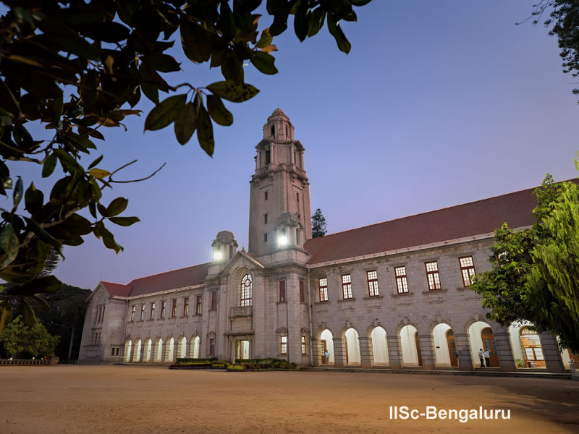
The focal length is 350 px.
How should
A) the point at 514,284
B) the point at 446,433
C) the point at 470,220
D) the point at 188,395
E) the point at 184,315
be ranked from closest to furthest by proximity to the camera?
the point at 446,433, the point at 188,395, the point at 514,284, the point at 470,220, the point at 184,315

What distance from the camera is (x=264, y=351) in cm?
2864

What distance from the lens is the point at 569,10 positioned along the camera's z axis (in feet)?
41.2

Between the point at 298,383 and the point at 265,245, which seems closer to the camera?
the point at 298,383

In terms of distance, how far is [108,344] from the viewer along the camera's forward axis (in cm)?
4103

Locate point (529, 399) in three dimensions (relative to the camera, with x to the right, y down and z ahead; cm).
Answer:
(679, 518, 980)

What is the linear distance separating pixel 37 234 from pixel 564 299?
10552 millimetres

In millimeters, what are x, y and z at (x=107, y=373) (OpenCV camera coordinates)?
(-11937, 10276, 22688)

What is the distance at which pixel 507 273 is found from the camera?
13344 millimetres

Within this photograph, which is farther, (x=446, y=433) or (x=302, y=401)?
(x=302, y=401)

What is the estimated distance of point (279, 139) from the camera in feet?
124

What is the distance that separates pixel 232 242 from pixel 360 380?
2148 cm

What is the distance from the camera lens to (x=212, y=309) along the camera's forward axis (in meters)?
34.2

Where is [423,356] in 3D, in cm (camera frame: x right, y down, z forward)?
(910, 954, 2356)

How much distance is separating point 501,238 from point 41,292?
1630cm

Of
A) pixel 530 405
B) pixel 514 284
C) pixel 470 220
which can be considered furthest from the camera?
pixel 470 220

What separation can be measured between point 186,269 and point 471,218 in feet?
109

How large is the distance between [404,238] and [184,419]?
77.5 feet

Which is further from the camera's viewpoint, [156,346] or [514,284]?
[156,346]

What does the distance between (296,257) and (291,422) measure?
23.5m

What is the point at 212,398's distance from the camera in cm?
1005

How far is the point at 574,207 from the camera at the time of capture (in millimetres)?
8836

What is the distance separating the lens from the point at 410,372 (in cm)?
2275
